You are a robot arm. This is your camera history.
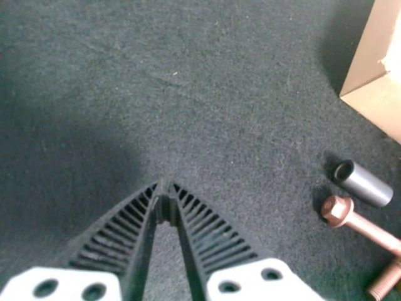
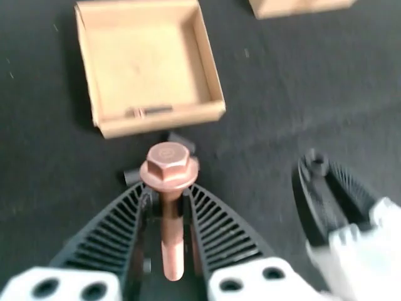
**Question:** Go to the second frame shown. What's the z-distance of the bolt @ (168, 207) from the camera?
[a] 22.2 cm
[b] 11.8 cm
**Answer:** b

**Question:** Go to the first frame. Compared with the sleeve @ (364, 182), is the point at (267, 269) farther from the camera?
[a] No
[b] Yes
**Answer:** a

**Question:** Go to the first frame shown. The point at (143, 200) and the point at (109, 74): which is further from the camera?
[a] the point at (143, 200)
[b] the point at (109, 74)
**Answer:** b

